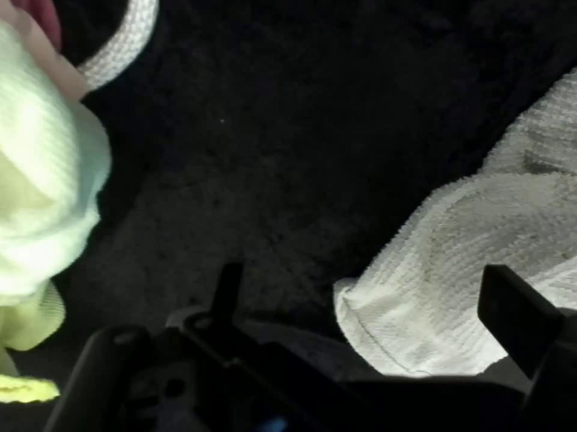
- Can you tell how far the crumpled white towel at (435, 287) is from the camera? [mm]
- ~250 millimeters
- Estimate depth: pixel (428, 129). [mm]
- ~241 millimeters
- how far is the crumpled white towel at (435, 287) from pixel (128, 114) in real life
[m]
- ~0.194 meters
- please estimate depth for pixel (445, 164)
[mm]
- ~250 millimeters
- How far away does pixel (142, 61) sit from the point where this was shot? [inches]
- ~8.8 inches
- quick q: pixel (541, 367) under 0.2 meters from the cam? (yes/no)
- yes
